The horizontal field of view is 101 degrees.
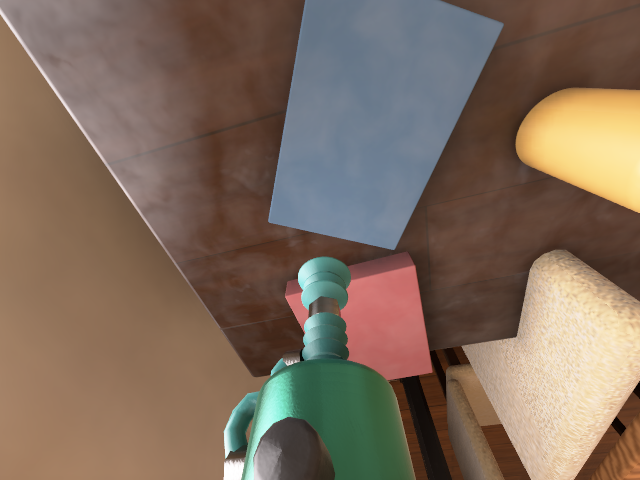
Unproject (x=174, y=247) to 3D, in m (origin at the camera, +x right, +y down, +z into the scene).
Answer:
(-0.178, 0.009, 0.321)

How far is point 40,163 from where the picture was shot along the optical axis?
37.0cm

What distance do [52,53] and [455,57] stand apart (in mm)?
326

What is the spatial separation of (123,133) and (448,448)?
328.0 centimetres

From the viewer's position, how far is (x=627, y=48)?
216mm

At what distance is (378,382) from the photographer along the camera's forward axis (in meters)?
0.07

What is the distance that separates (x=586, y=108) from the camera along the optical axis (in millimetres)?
191

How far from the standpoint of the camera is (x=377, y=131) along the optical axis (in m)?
0.22

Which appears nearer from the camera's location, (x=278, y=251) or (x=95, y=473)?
(x=278, y=251)

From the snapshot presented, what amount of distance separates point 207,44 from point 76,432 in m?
0.49

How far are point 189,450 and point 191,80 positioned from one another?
25.16 inches

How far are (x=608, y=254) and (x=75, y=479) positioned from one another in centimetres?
72.3

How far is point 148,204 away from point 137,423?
377mm

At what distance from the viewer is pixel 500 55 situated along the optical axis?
21.9 cm

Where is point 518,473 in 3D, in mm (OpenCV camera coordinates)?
(2075, 2440, 2740)

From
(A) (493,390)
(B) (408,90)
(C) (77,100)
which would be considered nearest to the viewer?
(B) (408,90)

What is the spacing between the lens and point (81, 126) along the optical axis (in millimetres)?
249

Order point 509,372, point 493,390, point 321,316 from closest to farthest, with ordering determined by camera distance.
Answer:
1. point 321,316
2. point 509,372
3. point 493,390

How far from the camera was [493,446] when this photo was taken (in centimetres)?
240.1

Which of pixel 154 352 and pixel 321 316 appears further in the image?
pixel 154 352

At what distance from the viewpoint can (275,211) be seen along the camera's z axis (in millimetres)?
262

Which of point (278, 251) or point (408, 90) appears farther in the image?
point (278, 251)

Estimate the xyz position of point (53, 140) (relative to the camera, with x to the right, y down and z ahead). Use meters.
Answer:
(-0.400, -0.149, 0.393)
